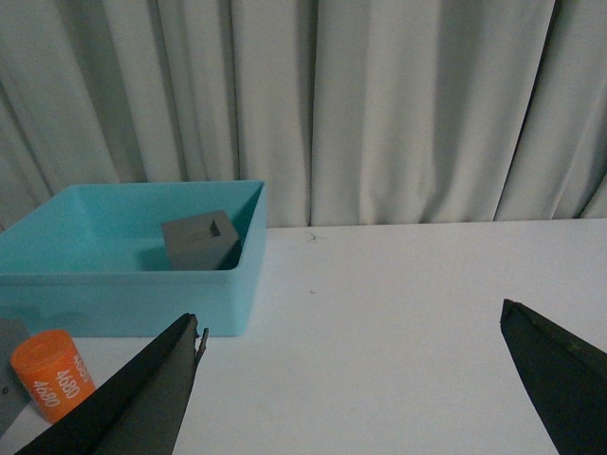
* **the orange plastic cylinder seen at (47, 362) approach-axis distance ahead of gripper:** 14.7 cm
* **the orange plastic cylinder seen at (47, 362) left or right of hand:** Left
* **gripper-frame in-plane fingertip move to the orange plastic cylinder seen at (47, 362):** Left: 23.0 cm and down: 19.0 cm
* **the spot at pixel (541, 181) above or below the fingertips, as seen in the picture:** Above
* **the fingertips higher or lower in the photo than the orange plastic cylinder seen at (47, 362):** Higher
